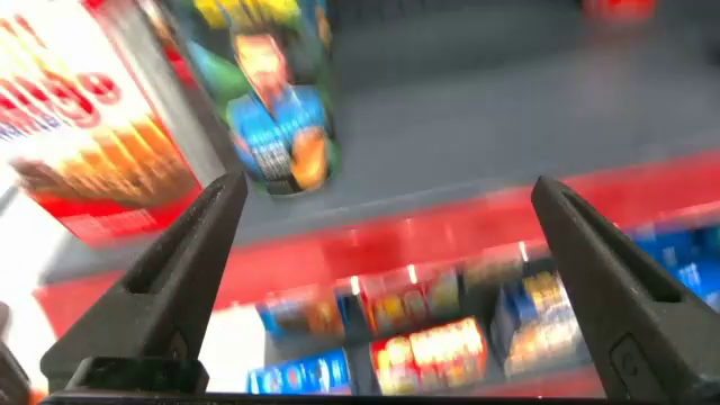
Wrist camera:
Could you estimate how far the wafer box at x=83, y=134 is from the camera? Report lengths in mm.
188mm.
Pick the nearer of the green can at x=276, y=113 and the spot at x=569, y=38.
The green can at x=276, y=113.
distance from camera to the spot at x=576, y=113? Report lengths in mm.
263mm.
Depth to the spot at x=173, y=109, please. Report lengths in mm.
203mm.
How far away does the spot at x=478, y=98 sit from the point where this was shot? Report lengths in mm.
293mm.
